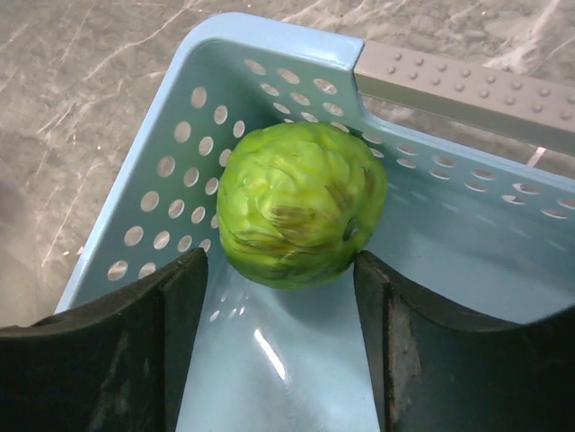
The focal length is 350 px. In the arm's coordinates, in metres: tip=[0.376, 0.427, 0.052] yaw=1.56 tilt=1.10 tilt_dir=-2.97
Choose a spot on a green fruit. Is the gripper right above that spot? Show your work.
Green fruit: at (302, 191)
Where the gripper would land: (286, 253)
Offset right in the image ≈ 0.017 m
Offset up in the image ≈ 0.018 m
Image right, in the arm's axes = (cos(yaw), sin(yaw)) = (cos(1.56), sin(1.56)) = (0.011, 1.000)
Image up, in the arm's axes = (-sin(yaw), cos(yaw)) = (-1.000, 0.011)
Move = offset right × image right + offset up × image up = 0.017 × (0.011, 1.000) + 0.018 × (-1.000, 0.011) = (-0.018, 0.017) m
New position = tip + move = (0.376, 0.427) + (-0.018, 0.017) = (0.358, 0.444) m
Distance to move = √((-0.018)² + 0.017²) = 0.025 m
Lined up (within 0.02 m)? 0.025 ≥ 0.02, so no
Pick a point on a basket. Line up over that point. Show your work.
Basket: at (478, 225)
Where the gripper would land: (286, 253)
Offset right in the image ≈ 0.079 m
Offset up in the image ≈ 0.014 m
Image right, in the arm's axes = (cos(yaw), sin(yaw)) = (cos(1.56), sin(1.56)) = (0.011, 1.000)
Image up, in the arm's axes = (-sin(yaw), cos(yaw)) = (-1.000, 0.011)
Move = offset right × image right + offset up × image up = 0.079 × (0.011, 1.000) + 0.014 × (-1.000, 0.011) = (-0.013, 0.079) m
New position = tip + move = (0.376, 0.427) + (-0.013, 0.079) = (0.363, 0.506) m
Distance to move = √((-0.013)² + 0.079²) = 0.080 m
Lined up before the move (within 0.02 m)? 0.080 ≥ 0.02, so no
